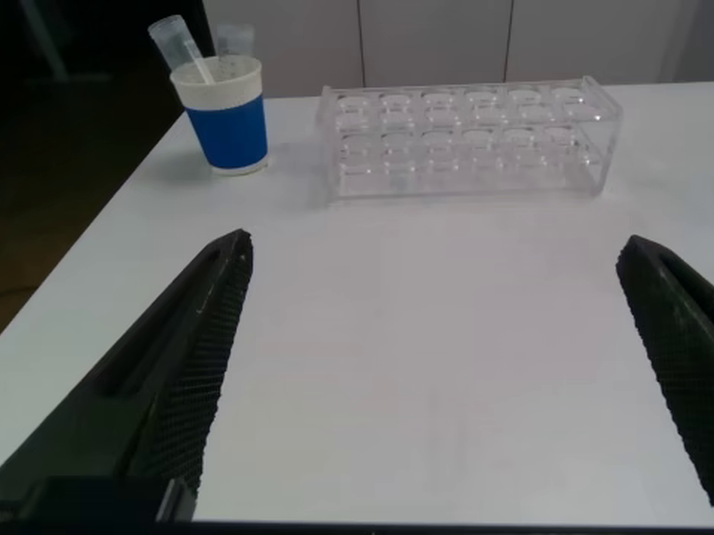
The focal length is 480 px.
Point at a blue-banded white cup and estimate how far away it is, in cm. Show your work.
Pixel: (222, 103)
Opposite edges: (215, 57), (224, 173)
Size in pixels = sqrt((224 - 215)**2 + (173 - 57)**2) = 116 px
Physical size ~ 10.5 cm
Depth = focal length * physical size / size in pixels = 480 * 10.5 / 116 = 43.4 cm
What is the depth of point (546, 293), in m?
0.323
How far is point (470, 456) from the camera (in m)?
0.240
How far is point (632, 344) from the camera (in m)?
0.288
